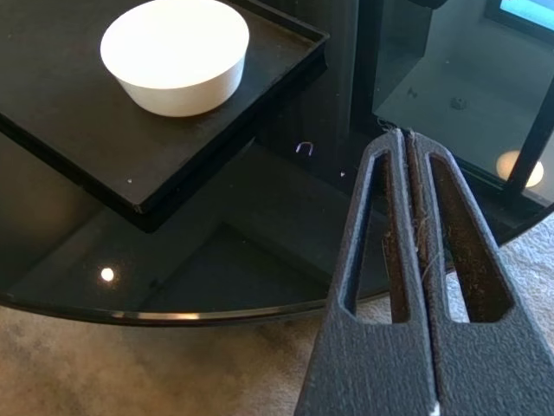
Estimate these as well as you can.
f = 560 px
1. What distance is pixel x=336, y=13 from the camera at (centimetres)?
The depth is 56.6 centimetres.
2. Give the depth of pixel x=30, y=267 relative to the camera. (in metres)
That's 0.422 metres.
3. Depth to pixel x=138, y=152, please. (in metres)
Depth: 0.463 metres.
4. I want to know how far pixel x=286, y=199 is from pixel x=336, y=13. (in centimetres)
About 23.9 centimetres.
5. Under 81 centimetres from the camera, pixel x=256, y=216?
Yes.
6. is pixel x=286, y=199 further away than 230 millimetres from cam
Yes.
